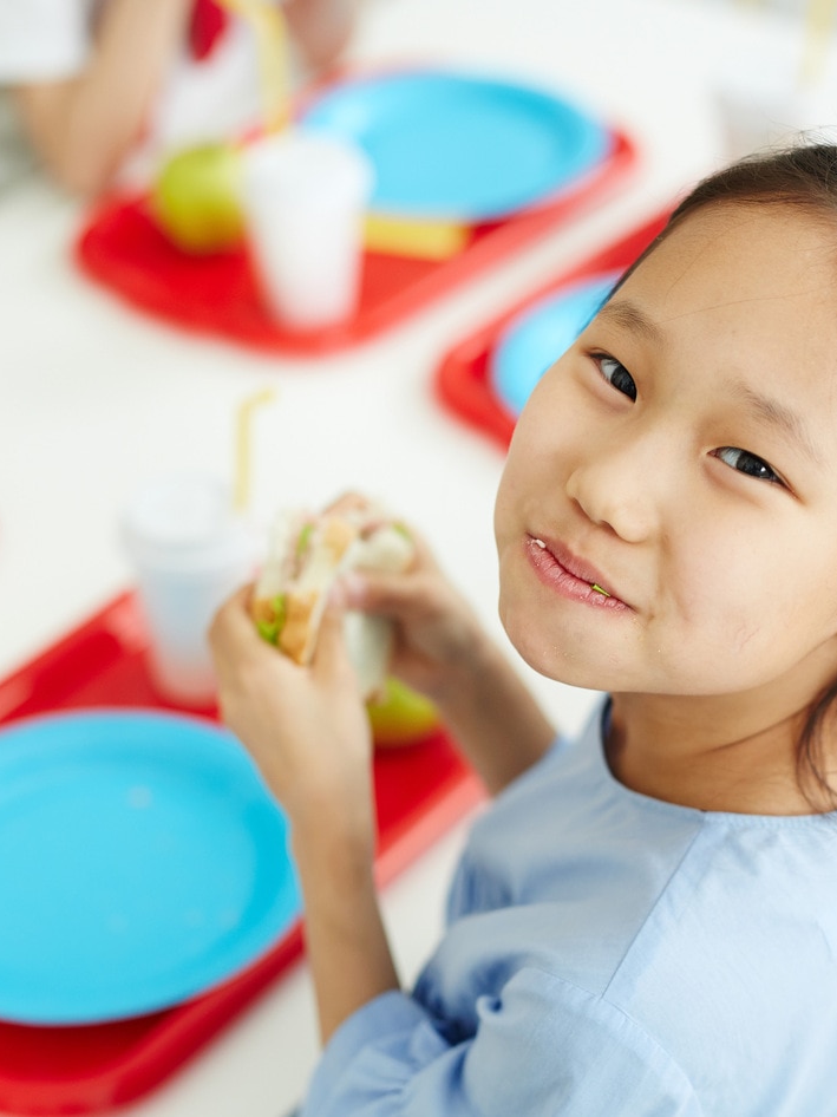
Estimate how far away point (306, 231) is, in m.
1.32
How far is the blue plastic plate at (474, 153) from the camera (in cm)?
161.0
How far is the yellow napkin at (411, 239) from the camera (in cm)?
147.8
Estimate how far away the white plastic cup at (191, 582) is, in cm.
103.3
